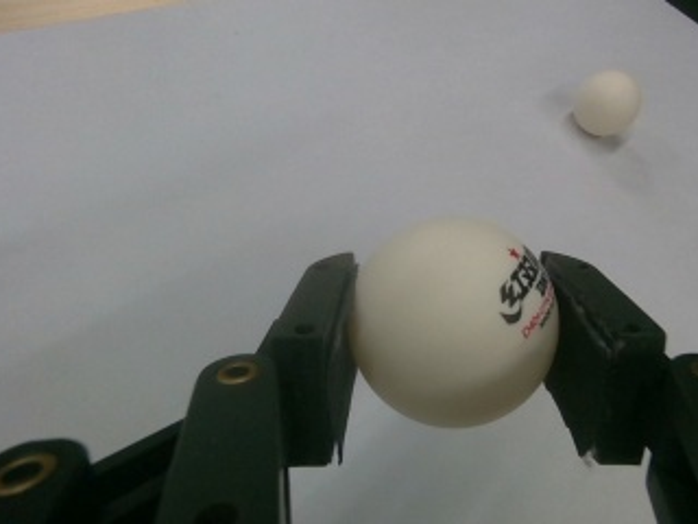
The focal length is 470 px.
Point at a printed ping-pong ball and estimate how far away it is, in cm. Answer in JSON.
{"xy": [607, 101], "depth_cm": 28.1}
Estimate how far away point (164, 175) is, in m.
0.21
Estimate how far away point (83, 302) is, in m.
0.17
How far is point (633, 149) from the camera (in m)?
0.31
